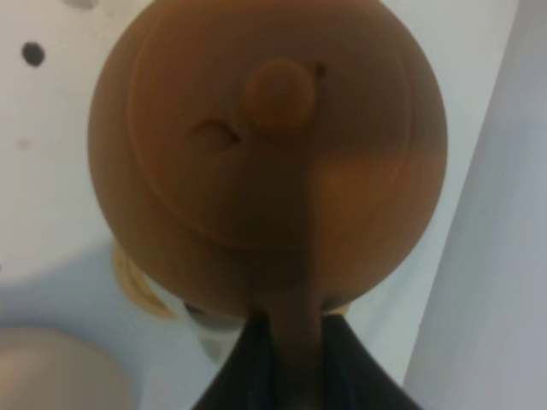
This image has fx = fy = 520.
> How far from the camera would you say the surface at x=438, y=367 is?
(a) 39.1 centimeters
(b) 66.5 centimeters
(a) 39.1 centimeters
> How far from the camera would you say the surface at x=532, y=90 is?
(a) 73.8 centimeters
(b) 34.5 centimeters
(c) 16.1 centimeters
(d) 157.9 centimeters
(b) 34.5 centimeters
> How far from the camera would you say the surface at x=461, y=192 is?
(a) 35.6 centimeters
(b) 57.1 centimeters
(a) 35.6 centimeters
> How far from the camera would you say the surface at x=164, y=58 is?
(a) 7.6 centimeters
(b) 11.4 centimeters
(b) 11.4 centimeters
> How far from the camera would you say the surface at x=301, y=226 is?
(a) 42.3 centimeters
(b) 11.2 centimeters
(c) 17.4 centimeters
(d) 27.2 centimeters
(b) 11.2 centimeters
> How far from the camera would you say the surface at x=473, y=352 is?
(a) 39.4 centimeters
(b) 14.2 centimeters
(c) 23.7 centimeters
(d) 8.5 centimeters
(a) 39.4 centimeters
